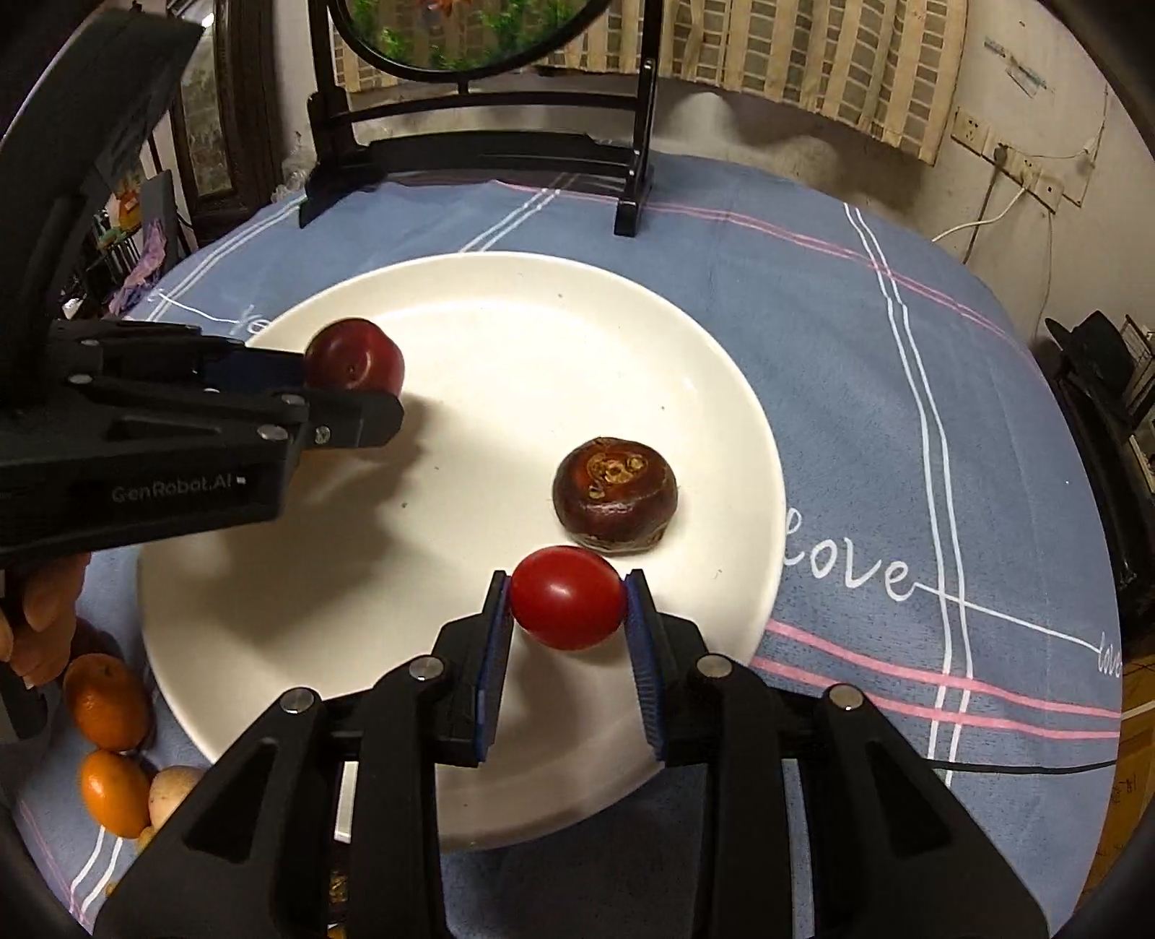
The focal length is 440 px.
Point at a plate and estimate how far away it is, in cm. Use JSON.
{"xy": [531, 357], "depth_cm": 20.3}
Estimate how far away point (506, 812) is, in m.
0.084
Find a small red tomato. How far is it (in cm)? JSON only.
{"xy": [567, 598], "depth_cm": 10.3}
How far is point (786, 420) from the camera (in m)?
0.190
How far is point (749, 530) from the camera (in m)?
0.131
